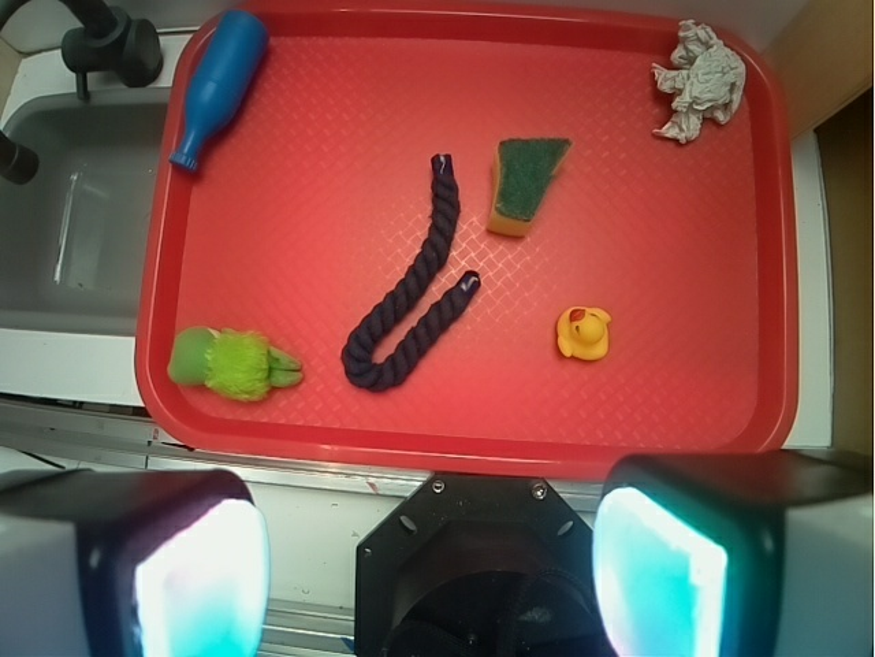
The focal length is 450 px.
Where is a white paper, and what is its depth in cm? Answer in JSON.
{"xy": [700, 82], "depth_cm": 26.6}
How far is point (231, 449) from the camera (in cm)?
26.9
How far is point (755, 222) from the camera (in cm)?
28.1
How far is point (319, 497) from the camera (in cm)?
27.7
